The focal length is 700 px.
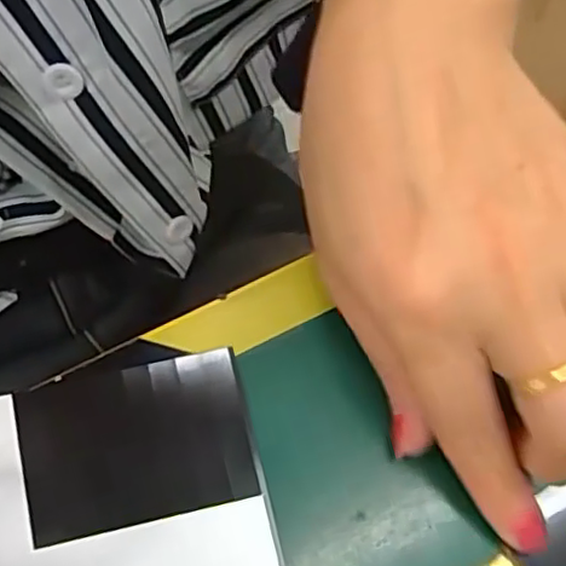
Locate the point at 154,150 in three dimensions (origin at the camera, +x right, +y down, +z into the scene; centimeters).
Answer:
(-4.8, -4.8, 26.8)

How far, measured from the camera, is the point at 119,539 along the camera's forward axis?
0.624 feet

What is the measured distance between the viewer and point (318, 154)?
0.190 meters

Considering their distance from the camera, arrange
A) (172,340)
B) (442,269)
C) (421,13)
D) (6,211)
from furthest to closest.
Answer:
(6,211) > (172,340) > (421,13) > (442,269)

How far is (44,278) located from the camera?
0.330 m

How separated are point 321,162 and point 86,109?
0.098 meters

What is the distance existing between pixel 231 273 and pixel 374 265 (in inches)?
9.36

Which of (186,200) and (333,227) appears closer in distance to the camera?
(333,227)

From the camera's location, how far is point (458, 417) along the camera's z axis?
175 millimetres

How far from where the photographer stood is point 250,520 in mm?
190

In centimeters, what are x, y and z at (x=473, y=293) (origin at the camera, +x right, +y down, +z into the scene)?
(4.4, 0.3, 16.3)

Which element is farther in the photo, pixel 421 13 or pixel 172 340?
pixel 172 340

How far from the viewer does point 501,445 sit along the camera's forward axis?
18.0 centimetres

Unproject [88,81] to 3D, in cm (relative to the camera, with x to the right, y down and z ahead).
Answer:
(-6.3, -6.5, 23.6)

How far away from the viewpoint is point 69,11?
0.713ft

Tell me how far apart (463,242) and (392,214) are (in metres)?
0.018

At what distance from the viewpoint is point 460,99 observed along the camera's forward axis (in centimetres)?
17.8

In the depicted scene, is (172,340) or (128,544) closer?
(128,544)

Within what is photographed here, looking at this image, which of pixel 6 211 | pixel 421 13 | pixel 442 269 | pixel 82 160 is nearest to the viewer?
pixel 442 269

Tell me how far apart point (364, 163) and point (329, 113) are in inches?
0.85

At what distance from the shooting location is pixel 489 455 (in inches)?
7.05

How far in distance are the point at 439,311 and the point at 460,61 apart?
0.209 ft

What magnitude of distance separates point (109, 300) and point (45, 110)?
0.129 metres
